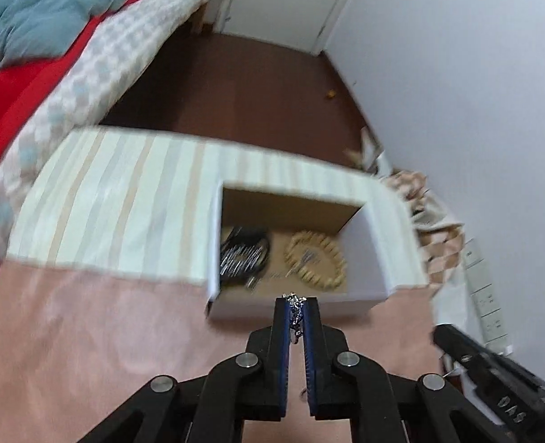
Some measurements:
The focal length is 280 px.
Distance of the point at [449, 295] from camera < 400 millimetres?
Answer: No
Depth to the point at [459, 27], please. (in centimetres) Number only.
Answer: 72.3
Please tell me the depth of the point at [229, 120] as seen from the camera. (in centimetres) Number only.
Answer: 115.9
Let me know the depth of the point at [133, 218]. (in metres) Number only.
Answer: 0.288
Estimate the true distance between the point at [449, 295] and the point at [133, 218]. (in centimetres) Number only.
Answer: 87.2
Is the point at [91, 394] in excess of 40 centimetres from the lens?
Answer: No
